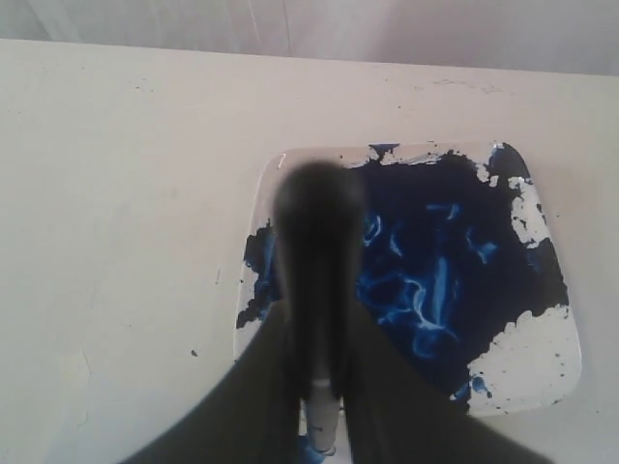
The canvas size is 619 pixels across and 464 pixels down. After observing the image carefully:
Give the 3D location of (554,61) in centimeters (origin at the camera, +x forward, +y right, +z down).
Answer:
(58.7, 30.0, -18.3)

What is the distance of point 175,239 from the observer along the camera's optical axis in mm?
443

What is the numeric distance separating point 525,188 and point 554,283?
0.090m

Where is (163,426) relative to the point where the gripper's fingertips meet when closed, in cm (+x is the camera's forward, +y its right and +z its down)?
(22.2, -10.4, 12.0)

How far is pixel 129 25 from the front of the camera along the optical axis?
752mm

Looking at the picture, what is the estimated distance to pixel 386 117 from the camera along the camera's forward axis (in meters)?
0.513

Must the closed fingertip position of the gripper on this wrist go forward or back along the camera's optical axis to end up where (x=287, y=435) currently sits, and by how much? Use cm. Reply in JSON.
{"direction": "back", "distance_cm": 2.8}

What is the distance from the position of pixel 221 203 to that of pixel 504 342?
0.900 feet

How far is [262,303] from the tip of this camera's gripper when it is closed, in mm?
263

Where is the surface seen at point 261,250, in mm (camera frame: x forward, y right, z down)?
(409, -40, 34)

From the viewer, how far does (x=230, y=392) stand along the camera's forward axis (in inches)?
3.12

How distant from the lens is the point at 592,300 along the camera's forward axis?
36.1 centimetres

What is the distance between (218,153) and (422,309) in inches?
10.58

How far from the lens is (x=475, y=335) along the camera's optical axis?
34.9 centimetres

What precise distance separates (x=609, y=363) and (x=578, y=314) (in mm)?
38

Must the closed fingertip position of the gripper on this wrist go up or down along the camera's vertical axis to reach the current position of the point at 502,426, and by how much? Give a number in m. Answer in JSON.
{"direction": "down", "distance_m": 0.108}

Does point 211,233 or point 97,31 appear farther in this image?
point 97,31

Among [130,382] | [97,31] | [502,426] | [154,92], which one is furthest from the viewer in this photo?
[97,31]

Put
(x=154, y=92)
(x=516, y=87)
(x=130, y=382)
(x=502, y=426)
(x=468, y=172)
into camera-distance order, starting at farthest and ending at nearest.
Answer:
(x=154, y=92)
(x=516, y=87)
(x=468, y=172)
(x=130, y=382)
(x=502, y=426)

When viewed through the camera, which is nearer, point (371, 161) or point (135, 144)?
point (371, 161)

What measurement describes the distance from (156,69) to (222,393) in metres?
0.607

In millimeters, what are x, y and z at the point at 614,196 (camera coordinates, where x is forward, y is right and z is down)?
(414, 263, -12)

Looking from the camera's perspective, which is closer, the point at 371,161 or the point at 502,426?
the point at 502,426

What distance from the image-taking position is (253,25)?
67.9cm

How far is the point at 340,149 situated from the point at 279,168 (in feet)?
0.214

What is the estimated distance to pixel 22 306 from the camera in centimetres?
41.8

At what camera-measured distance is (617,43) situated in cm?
55.0
